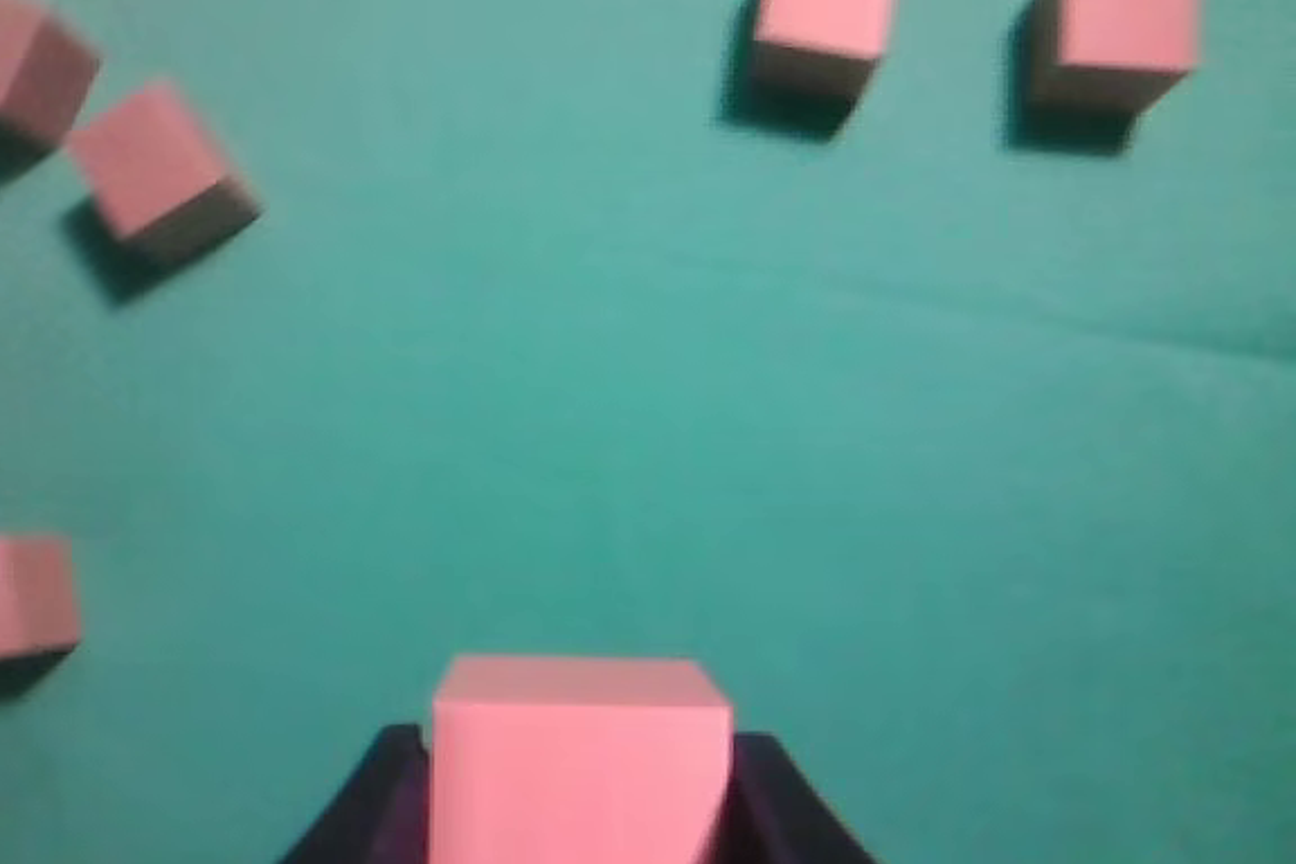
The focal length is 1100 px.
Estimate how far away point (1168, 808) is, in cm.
28.3
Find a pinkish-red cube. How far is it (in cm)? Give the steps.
Location: (174, 199)
Endpoints: (103, 216), (214, 142)
Span in the image = sqrt((214 - 103)**2 + (216 - 142)**2) = 133 px
True span ~ 3.3 cm
Distance from the camera = focal length * true span / span in the image = 1100 * 3.3 / 133 = 27.3 cm
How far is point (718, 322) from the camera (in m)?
0.292
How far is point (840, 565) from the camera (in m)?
0.289
